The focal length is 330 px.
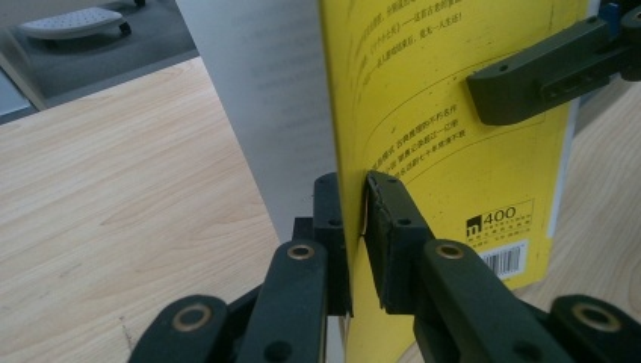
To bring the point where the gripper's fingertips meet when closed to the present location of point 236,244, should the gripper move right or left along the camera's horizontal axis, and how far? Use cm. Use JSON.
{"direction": "left", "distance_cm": 7.1}

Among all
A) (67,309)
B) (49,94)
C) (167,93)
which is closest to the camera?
(67,309)

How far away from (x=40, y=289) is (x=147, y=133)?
0.155 metres

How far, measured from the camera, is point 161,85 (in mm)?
366

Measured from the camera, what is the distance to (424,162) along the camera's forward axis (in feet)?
0.443

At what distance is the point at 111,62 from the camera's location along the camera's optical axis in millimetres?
1477

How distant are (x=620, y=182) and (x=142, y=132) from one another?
0.437 meters

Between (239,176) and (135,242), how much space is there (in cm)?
9.3

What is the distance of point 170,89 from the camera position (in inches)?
14.19

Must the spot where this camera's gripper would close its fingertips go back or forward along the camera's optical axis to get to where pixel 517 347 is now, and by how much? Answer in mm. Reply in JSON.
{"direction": "back", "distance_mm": 68}

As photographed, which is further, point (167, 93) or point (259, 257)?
point (167, 93)

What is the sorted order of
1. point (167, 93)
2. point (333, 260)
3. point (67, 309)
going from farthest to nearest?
point (167, 93), point (67, 309), point (333, 260)

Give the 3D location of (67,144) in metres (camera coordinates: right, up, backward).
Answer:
(-0.237, 0.034, -0.305)

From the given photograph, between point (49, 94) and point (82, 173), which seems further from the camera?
point (49, 94)

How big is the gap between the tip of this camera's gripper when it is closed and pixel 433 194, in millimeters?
58

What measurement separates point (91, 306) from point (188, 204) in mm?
92

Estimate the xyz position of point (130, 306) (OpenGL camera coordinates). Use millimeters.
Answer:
(-122, -82, -211)

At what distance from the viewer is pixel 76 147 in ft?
0.996

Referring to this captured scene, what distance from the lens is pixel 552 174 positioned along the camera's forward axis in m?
0.173

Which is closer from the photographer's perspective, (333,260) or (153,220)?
(333,260)

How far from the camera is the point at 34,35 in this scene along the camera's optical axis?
56.85 inches

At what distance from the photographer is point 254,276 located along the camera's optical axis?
0.738ft

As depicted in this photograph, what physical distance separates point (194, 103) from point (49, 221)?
0.548 ft

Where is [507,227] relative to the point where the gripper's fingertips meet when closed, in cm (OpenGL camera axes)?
(9.6, -2.0, -7.2)

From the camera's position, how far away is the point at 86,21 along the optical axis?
4.829 feet

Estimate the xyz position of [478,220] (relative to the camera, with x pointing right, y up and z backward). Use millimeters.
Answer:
(86, -21, -176)

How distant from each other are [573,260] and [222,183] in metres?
0.274
